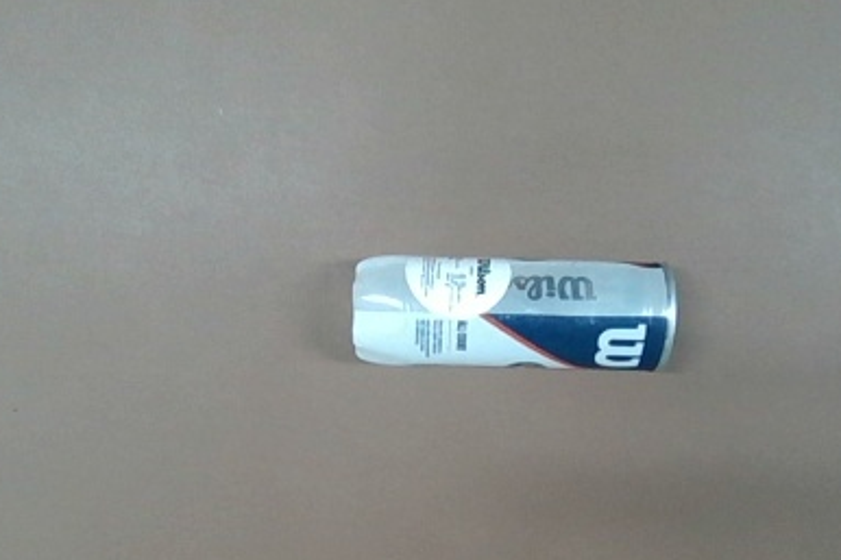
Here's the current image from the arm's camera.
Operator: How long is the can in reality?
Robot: About 8.4 inches
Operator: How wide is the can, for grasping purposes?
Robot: About 2.7 inches
